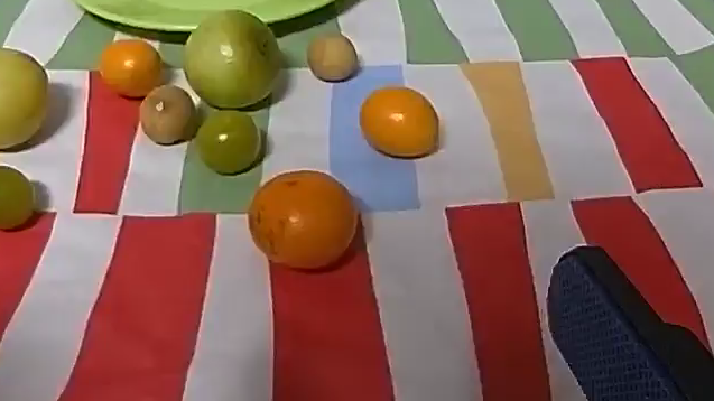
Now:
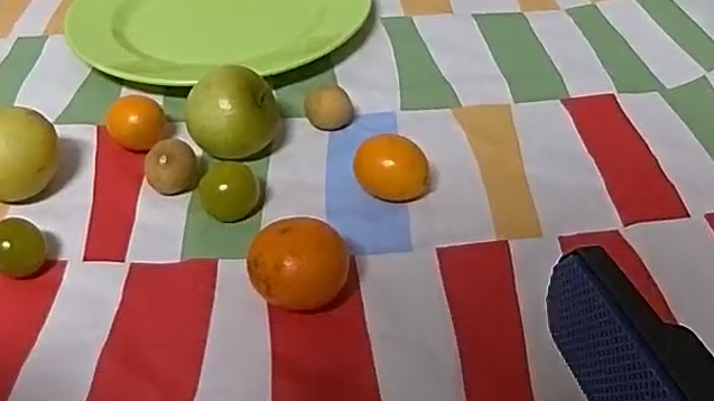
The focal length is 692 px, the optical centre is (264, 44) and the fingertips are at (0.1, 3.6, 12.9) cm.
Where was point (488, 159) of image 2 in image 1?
[497, 117]
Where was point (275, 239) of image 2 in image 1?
[278, 193]
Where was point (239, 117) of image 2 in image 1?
[240, 64]
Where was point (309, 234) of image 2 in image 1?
[315, 188]
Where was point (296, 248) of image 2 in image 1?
[301, 202]
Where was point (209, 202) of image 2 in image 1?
[207, 152]
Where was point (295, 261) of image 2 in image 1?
[300, 217]
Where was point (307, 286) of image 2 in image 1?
[312, 244]
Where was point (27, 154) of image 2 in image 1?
[16, 99]
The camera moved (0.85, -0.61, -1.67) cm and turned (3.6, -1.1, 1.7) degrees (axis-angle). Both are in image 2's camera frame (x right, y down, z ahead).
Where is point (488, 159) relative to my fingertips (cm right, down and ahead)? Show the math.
In image 1: (497, 117)
Lens distortion: small
Without the rotation = (497, 117) rotated by (-3.6, 1.1, -1.7) degrees = (517, 155)
Shift in x = 517 − 488 = 29 px
Pixels from centre = 517 − 264 = 253 px
Depth = (focal length × move right − pixels from centre × move ahead) / shift = (692 × 0.85 − 253 × (-1.67)) / 29 = (588.2 − (-422.51)) / 29 = 1010.71 / 29 = 34.9 cm
Right of the camera ≈ 11.8 cm
Down from the camera ≈ 6.1 cm
Offset = (right, down, depth) − fingertips = (11.8, 6.1, 34.9) − (0.1, 3.6, 12.9) = (11.7, 2.5, 22.0) cm
Is that point where the fingertips would close? no
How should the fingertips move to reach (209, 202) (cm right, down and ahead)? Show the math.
In image 1: (207, 152)
Lens distortion: too large to triangulate
Depth ≈ 32.1 cm
Right of the camera ≈ -2.6 cm
Down from the camera ≈ 7.5 cm
Offset = (right, down, depth) − fingertips = (-2.6, 7.5, 32.1) − (0.1, 3.6, 12.9) = (-2.7, 3.9, 19.2) cm
Is that point where the fingertips would close? no
